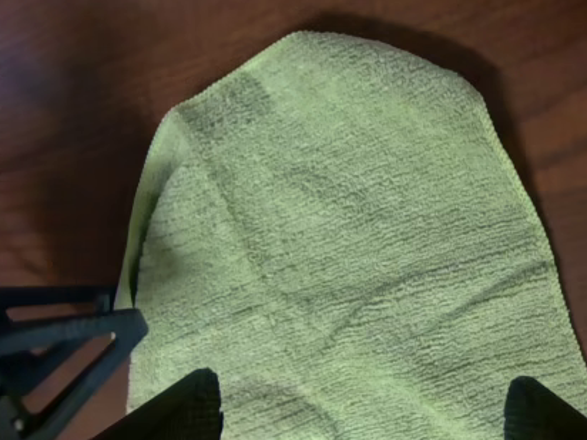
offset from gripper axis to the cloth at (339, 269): 13 mm left, 45 mm down
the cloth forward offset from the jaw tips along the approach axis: 145 mm
